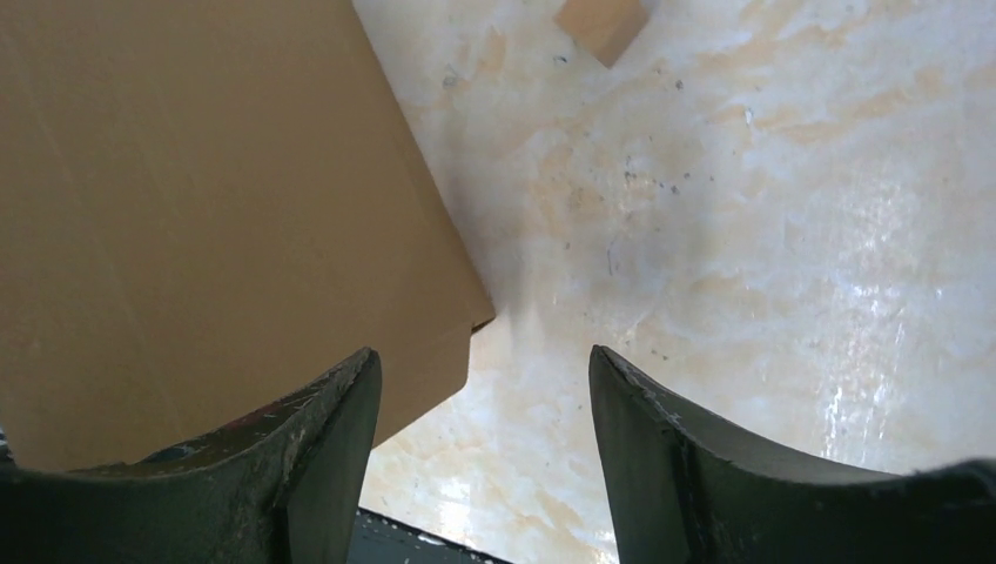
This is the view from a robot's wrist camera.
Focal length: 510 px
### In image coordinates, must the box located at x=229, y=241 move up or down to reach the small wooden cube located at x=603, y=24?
up

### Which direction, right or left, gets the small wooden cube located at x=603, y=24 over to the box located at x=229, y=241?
left

